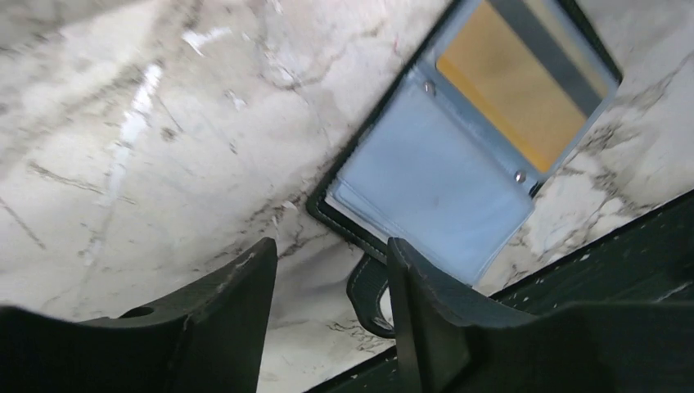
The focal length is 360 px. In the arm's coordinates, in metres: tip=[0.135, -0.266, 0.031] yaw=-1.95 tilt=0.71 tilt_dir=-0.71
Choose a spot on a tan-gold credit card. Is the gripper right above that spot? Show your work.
Tan-gold credit card: pixel (514, 61)
Going straight down, the gripper lands at: (322, 230)
Offset right in the picture ≈ 0.088 m
Offset up in the picture ≈ 0.078 m
Picture right, in the arm's axes = (cos(yaw), sin(yaw)) = (cos(-1.95), sin(-1.95)) = (-0.370, -0.929)
Picture up, in the arm's axes = (-sin(yaw), cos(yaw)) = (0.929, -0.370)
Move = offset right * picture right + offset up * picture up = 0.088 * (-0.370, -0.929) + 0.078 * (0.929, -0.370) = (0.040, -0.111) m
New position = tip + move = (0.135, -0.266) + (0.040, -0.111) = (0.175, -0.377) m
Length of the move = sqrt(0.040^2 + (-0.111)^2) = 0.118 m
Lined up (within 0.02 m)? 0.118 >= 0.02, so no
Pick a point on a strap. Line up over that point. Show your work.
Strap: pixel (367, 284)
Going straight down, the gripper lands at: (322, 230)
Offset right in the picture ≈ 0.023 m
Offset up in the picture ≈ -0.031 m
Picture right, in the arm's axes = (cos(yaw), sin(yaw)) = (cos(-1.95), sin(-1.95)) = (-0.370, -0.929)
Picture up, in the arm's axes = (-sin(yaw), cos(yaw)) = (0.929, -0.370)
Move = offset right * picture right + offset up * picture up = 0.023 * (-0.370, -0.929) + (-0.031) * (0.929, -0.370) = (-0.037, -0.010) m
New position = tip + move = (0.135, -0.266) + (-0.037, -0.010) = (0.098, -0.276) m
Length of the move = sqrt((-0.037)^2 + (-0.010)^2) = 0.038 m
Lined up before the move (within 0.02 m)? 0.038 >= 0.02, so no
